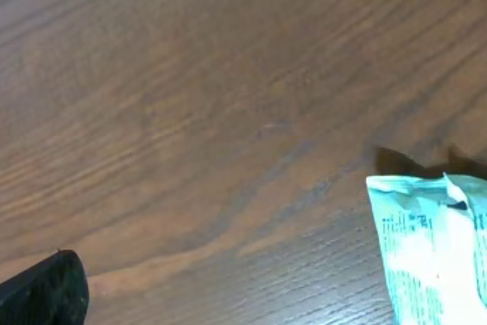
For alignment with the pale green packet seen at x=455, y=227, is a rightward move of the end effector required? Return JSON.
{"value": true}
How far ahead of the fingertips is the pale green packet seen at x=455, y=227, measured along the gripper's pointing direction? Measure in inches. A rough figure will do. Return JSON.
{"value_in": 4}
